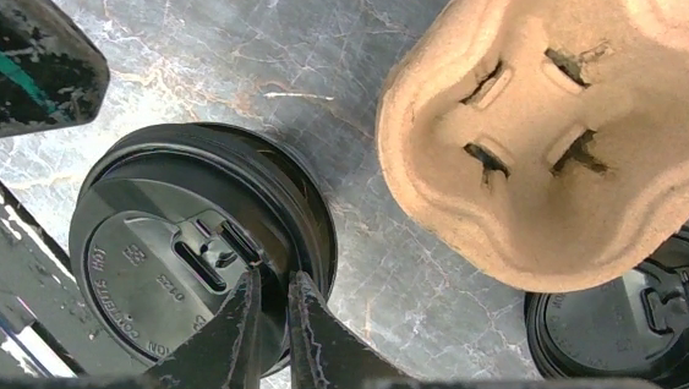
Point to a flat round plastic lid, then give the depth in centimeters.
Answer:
(169, 252), 15.0 centimeters

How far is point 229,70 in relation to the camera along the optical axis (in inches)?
10.22

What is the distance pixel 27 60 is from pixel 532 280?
0.173 meters

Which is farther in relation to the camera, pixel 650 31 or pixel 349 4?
pixel 349 4

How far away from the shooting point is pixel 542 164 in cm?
22.6

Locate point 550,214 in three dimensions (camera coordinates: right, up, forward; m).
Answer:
(0.080, -0.008, 0.220)

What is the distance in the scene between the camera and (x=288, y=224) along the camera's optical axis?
148 mm

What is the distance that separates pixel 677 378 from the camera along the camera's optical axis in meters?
0.258

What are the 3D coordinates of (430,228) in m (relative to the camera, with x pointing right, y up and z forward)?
(0.029, -0.012, 0.190)

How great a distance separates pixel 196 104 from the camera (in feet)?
0.865

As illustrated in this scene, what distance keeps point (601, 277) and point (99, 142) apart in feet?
0.784

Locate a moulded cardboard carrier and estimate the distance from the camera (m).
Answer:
[597, 111], 0.221 m

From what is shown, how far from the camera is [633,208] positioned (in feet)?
0.624

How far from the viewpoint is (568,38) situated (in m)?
0.205

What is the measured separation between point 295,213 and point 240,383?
0.076 m

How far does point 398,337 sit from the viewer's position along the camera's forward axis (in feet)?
0.934

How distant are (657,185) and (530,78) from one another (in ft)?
0.200

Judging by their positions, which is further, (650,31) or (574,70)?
(574,70)

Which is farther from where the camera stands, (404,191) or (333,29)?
(333,29)
